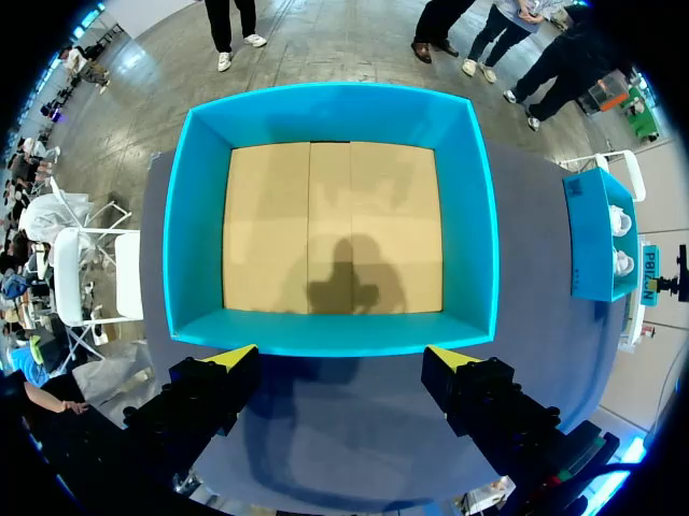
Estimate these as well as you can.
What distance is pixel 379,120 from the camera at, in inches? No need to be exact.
11 in.
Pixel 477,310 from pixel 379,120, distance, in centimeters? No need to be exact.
28 cm.
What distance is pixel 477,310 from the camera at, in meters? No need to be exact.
0.23 m.
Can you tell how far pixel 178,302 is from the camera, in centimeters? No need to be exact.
22 cm.
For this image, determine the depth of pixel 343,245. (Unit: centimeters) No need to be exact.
34 cm.
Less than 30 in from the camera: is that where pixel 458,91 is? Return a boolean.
False
